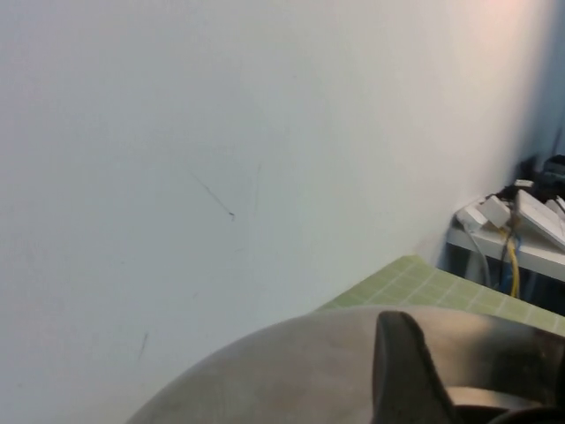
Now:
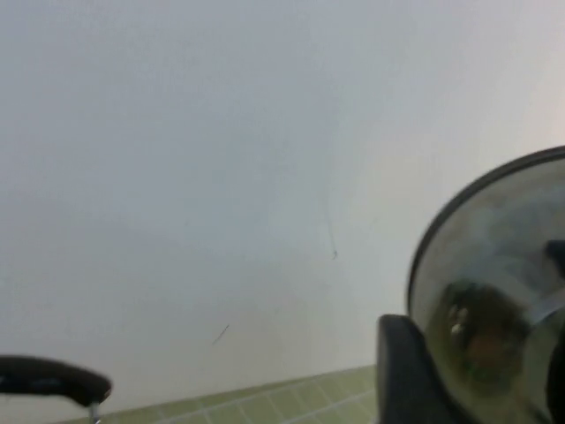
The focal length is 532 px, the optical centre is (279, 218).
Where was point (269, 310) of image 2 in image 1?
[184, 300]
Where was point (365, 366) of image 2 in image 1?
[323, 302]
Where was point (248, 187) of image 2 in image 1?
[84, 198]
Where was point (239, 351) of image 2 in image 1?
[171, 349]
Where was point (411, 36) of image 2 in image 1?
out of view
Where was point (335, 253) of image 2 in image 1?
[229, 217]
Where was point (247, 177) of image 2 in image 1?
[76, 188]
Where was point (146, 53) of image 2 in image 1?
out of view
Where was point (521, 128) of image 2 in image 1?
[380, 15]
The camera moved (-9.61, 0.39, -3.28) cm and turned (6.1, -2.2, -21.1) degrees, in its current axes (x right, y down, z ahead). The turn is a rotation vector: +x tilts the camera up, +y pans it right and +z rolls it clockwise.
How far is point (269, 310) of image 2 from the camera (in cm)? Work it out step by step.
In image 1: (184, 300)
Lens distortion: small
Without the rotation = (184, 300) rotated by (-6.1, 2.2, 21.1) degrees = (169, 320)
Parallax in x = 169 − 269 = -100 px
Pixels from centre = 169 − 279 = -110 px
Depth = (focal length × move right − pixels from centre × move ahead) / parallax = (532 × (-9.61) − (-110) × (-3.28)) / (-100) = (-5112.52 − 360.8) / (-100) = -5473.32 / (-100) = 54.7 cm
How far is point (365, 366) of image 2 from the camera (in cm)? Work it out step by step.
In image 1: (323, 302)
Lens distortion: small
Without the rotation = (323, 302) rotated by (-6.1, 2.2, 21.1) degrees = (300, 375)
Parallax in x = 300 − 365 = -65 px
Pixels from centre = 300 − 279 = 21 px
Depth = (focal length × move right − pixels from centre × move ahead) / parallax = (532 × (-9.61) − 21 × (-3.28)) / (-65) = (-5112.52 − (-68.88)) / (-65) = -5043.64 / (-65) = 77.6 cm
